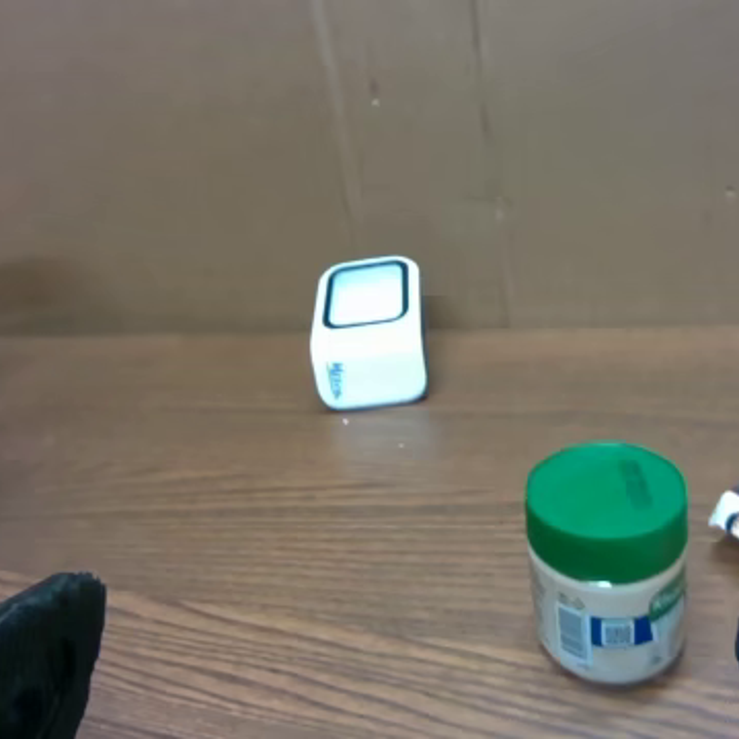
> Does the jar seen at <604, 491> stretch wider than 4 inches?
no
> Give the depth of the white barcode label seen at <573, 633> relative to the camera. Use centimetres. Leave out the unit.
27.4
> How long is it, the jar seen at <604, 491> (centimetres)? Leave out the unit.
10.0
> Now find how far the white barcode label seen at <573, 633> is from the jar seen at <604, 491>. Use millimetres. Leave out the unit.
60
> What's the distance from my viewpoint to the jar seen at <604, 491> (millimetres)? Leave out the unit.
272
